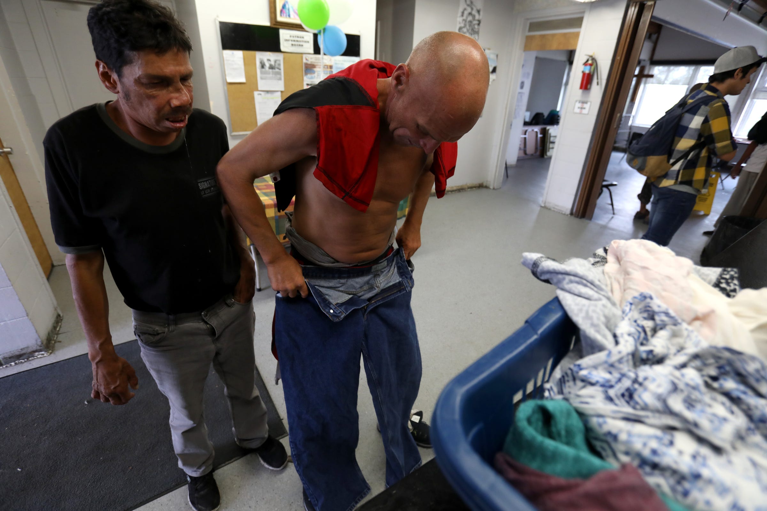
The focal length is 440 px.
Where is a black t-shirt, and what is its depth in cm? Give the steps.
Position in the image: (143, 208)
Endpoints: (62, 119), (223, 295)
Size in the image = √((223 − 62)² + (295 − 119)²) = 239 px
True size ≈ 75.1 cm
Depth = focal length × true size ÷ size in the image = 440 × 75.1 ÷ 239 = 138.3 cm
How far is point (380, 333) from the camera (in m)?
1.542
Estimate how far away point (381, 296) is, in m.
1.550
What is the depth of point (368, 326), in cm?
152.8
